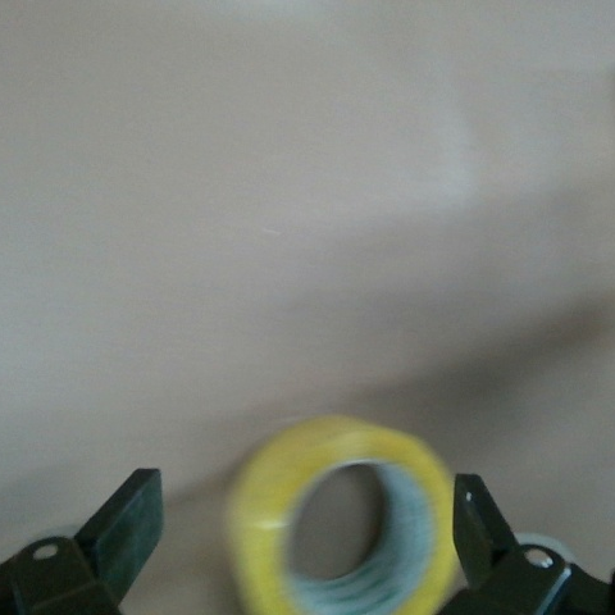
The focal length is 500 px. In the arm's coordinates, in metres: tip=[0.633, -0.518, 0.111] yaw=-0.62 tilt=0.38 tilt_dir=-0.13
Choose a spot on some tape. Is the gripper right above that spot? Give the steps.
Tape: at (405, 577)
Going straight down, the gripper lands at: (253, 446)
Gap right in the image: about 0.077 m
Gap up in the image: about -0.072 m
Image right, in the arm's axes = (cos(yaw), sin(yaw)) = (cos(-0.62), sin(-0.62)) = (0.814, -0.581)
Image up, in the arm's axes = (-sin(yaw), cos(yaw)) = (0.581, 0.814)
Move = gap right * image right + gap up * image up = 0.077 * (0.814, -0.581) + (-0.072) * (0.581, 0.814) = (0.021, -0.103) m
New position = tip + move = (0.633, -0.518) + (0.021, -0.103) = (0.654, -0.621) m
Length of the move = sqrt(0.021^2 + (-0.103)^2) = 0.105 m
Lined up (within 0.02 m)? 0.105 >= 0.02, so no
